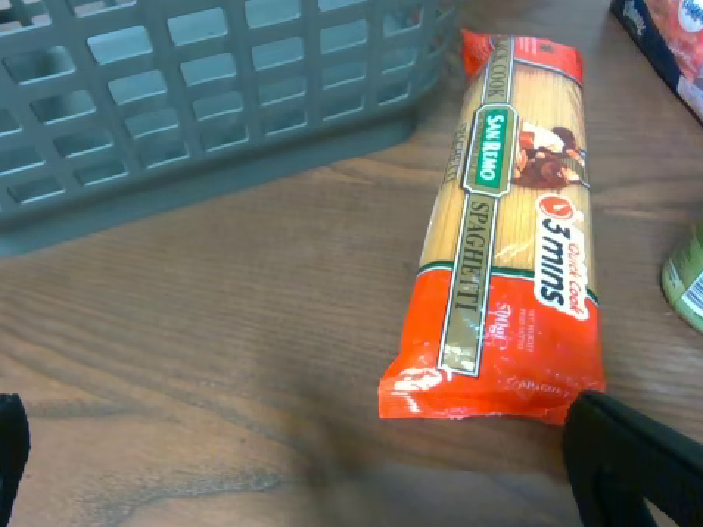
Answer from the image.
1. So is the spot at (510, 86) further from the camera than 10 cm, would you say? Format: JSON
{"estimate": true}
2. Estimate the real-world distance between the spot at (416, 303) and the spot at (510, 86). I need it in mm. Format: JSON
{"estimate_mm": 178}
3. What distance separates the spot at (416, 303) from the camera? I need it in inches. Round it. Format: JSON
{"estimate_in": 9}
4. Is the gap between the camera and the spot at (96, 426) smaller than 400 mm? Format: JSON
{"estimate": true}
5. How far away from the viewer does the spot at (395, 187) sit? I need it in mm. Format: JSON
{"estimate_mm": 320}
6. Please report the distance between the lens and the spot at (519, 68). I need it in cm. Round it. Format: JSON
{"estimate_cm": 33}
